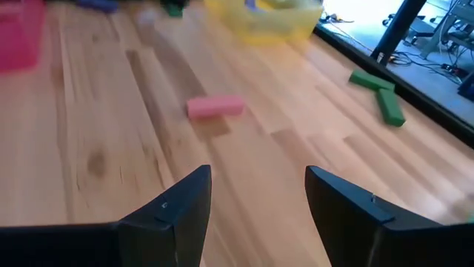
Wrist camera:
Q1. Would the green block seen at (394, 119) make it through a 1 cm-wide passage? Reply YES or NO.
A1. NO

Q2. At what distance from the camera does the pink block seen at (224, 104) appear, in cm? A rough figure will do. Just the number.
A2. 32

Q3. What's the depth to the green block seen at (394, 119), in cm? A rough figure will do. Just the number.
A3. 36

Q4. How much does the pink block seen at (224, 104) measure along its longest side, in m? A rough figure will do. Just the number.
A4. 0.07

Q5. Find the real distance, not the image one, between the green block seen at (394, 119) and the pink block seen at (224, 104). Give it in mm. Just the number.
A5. 254

